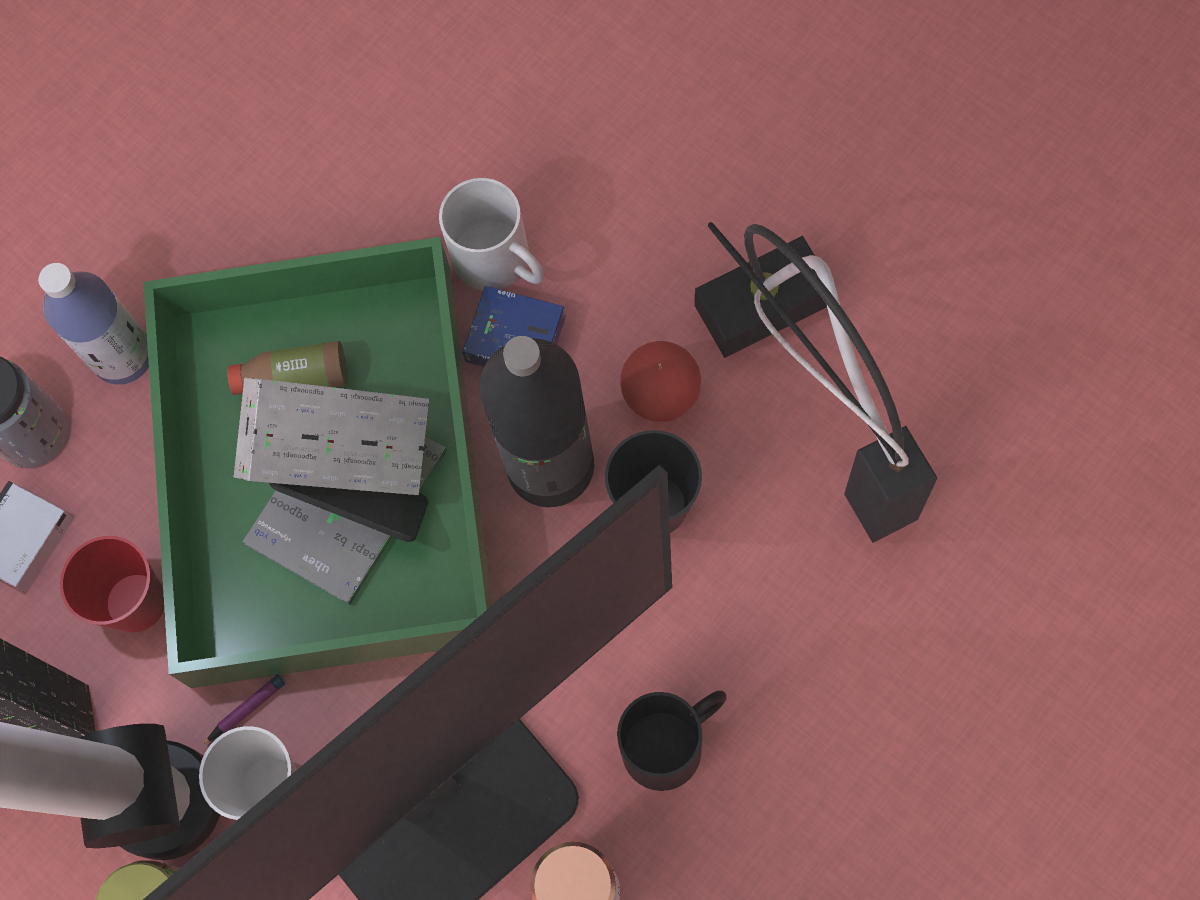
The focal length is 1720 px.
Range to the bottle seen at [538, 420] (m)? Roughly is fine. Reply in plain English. Its depth is about 1.5 meters.
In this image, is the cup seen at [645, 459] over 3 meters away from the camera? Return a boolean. false
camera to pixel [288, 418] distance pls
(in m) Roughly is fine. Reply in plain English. Around 1.6 meters.
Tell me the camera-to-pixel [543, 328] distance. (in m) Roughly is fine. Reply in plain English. The depth is 1.7 meters.
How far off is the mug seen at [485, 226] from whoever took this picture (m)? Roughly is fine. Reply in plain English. That's 1.8 meters.
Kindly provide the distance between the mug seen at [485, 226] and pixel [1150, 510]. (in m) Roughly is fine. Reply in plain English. 0.7 meters
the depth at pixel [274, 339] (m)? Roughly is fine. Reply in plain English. 1.8 meters or so.
